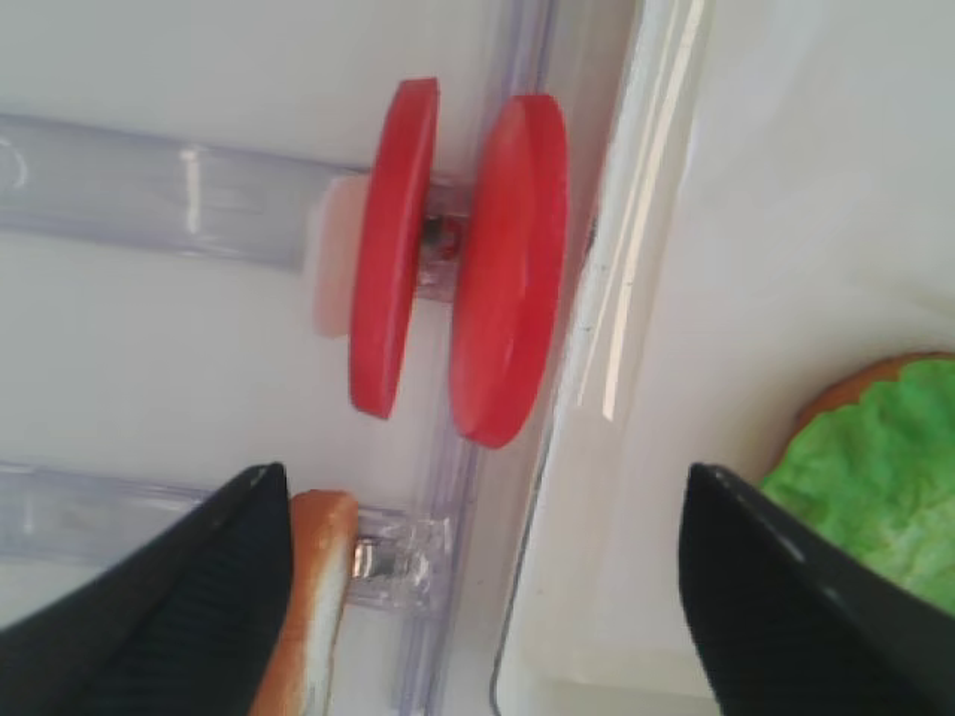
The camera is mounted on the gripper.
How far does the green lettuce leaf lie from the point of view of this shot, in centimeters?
22.6
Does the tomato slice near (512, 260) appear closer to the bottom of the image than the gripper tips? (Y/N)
N
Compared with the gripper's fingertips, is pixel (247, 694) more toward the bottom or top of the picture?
bottom
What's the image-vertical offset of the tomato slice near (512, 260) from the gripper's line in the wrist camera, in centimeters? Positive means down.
-2.9
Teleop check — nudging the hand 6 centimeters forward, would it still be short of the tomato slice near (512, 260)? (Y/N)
N
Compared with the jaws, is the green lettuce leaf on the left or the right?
right
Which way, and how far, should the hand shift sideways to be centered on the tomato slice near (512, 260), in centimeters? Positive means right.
+0.6
